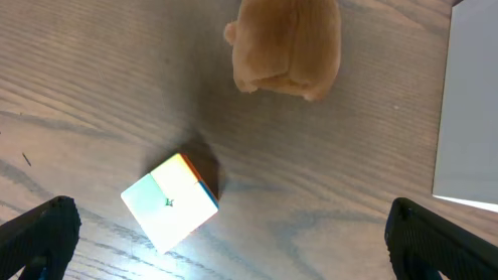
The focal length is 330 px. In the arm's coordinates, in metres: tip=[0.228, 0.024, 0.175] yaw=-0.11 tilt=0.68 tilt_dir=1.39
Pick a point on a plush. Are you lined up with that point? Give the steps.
Plush: pixel (282, 34)
Going straight down, the gripper lands at: (214, 187)
Gap right in the image ≈ 0.044 m
Gap up in the image ≈ 0.106 m
Image right, in the arm's axes = (cos(yaw), sin(yaw)) = (cos(-0.11), sin(-0.11)) = (0.994, -0.110)
Image up, in the arm's axes = (-sin(yaw), cos(yaw)) = (0.110, 0.994)
Move = gap right × image right + gap up × image up = 0.044 × (0.994, -0.110) + 0.106 × (0.110, 0.994) = (0.055, 0.101) m
Goal = tip + move = (0.228, 0.024) + (0.055, 0.101) = (0.283, 0.125) m
Distance to move = √(0.055² + 0.101²) = 0.115 m
Lined up (within 0.02 m)? 0.115 ≥ 0.02, so no
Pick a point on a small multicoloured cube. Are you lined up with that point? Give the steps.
Small multicoloured cube: pixel (170, 200)
Going straight down, the gripper lands at: (214, 187)
Gap right in the image ≈ -0.031 m
Gap up in the image ≈ -0.007 m
Image right, in the arm's axes = (cos(yaw), sin(yaw)) = (cos(-0.11), sin(-0.11)) = (0.994, -0.110)
Image up, in the arm's axes = (-sin(yaw), cos(yaw)) = (0.110, 0.994)
Move = gap right × image right + gap up × image up = -0.031 × (0.994, -0.110) + (-0.007) × (0.110, 0.994) = (-0.032, -0.004) m
Goal = tip + move = (0.228, 0.024) + (-0.032, -0.004) = (0.196, 0.020) m
Distance to move = √((-0.032)² + (-0.004)²) = 0.032 m
Lined up (within 0.02 m)? 0.032 ≥ 0.02, so no
